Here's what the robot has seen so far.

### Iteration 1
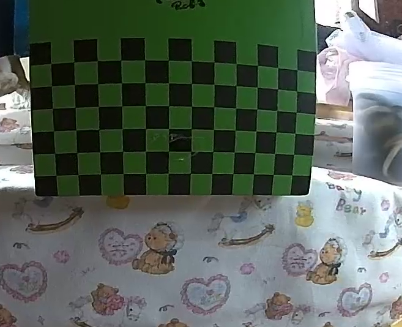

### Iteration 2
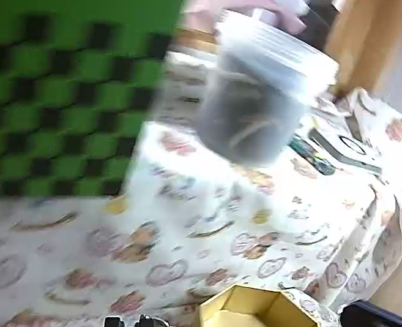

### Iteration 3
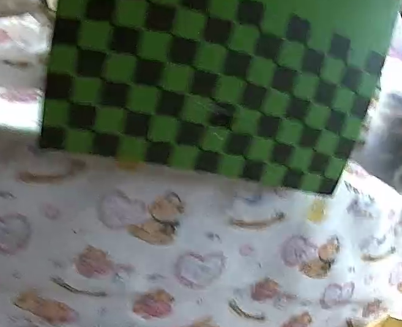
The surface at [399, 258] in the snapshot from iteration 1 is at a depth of 29.2 centimetres.
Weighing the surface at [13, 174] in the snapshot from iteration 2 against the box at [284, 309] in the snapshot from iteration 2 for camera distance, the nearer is the surface at [13, 174] in the snapshot from iteration 2.
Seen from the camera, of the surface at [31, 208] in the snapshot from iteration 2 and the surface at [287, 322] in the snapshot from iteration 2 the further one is the surface at [287, 322] in the snapshot from iteration 2.
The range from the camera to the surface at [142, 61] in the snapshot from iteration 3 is 16.5 centimetres.
